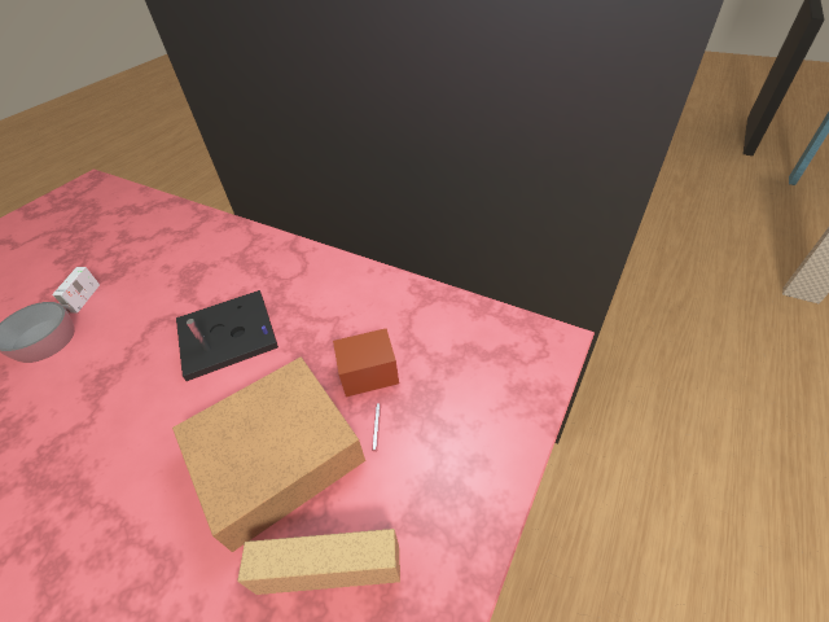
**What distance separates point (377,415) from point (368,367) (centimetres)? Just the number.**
6

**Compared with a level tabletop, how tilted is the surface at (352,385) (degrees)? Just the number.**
90

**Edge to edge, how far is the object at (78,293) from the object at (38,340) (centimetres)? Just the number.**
1

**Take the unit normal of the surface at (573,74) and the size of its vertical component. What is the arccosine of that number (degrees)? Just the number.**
90

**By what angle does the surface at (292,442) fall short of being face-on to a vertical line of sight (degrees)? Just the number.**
0

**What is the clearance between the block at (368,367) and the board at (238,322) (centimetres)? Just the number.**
10

